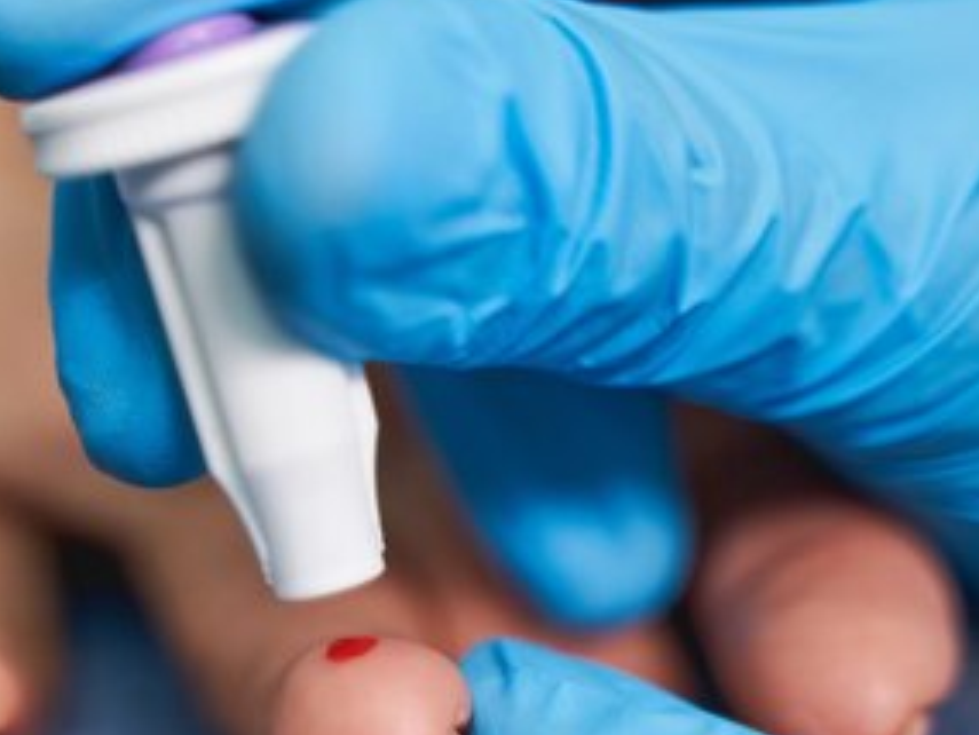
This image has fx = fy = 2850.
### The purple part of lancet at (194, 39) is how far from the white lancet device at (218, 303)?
Approximately 1.9 centimeters

